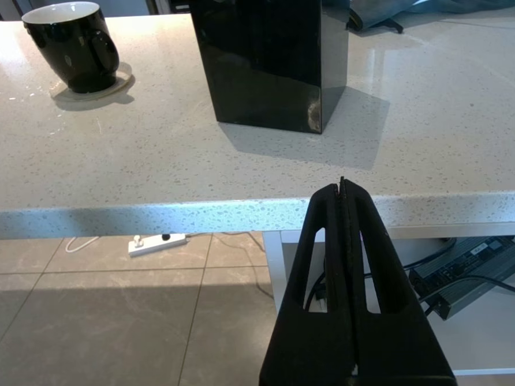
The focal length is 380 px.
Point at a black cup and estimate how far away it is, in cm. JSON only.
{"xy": [65, 25], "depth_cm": 43.1}
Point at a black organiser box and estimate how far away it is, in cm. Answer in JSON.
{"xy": [273, 42], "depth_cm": 33.3}
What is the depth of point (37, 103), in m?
0.48
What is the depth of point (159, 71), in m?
0.53
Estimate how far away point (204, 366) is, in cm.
104.0
